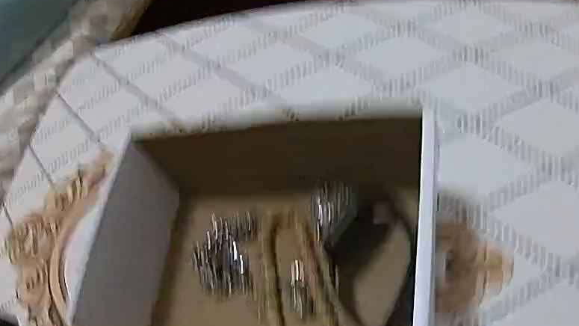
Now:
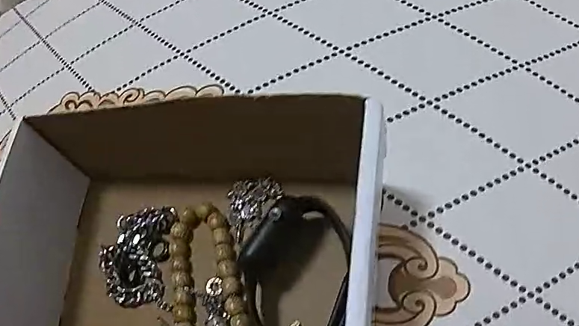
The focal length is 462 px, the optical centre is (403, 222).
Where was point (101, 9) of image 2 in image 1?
[179, 53]
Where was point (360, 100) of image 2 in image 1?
[418, 117]
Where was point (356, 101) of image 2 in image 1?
[414, 117]
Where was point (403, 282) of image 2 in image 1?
[457, 269]
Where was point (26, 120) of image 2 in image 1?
[131, 139]
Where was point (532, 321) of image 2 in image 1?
[567, 299]
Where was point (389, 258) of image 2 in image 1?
[445, 250]
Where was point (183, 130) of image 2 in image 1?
[274, 146]
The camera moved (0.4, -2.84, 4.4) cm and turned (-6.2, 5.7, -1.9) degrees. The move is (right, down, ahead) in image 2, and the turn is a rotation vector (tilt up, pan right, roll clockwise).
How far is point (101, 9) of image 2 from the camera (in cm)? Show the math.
In image 1: (179, 53)
Lens distortion: too large to triangulate
Depth by eye ≈ 27.6 cm
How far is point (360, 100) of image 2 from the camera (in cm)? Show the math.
In image 1: (418, 117)
Lens distortion: small
Without the rotation = (418, 117) rotated by (6.2, -5.7, 1.9) degrees = (376, 62)
Shift in y = 62 − 100 = -38 px
Pixels from centre = 62 − 222 = -160 px
Depth = (focal length × move down − pixels from centre × move ahead) / shift = (462 × (-2.84) − (-160) × 4.4) / (-38) = (-1312.08 − (-704)) / (-38) = -608.08 / (-38) = 16.0 cm
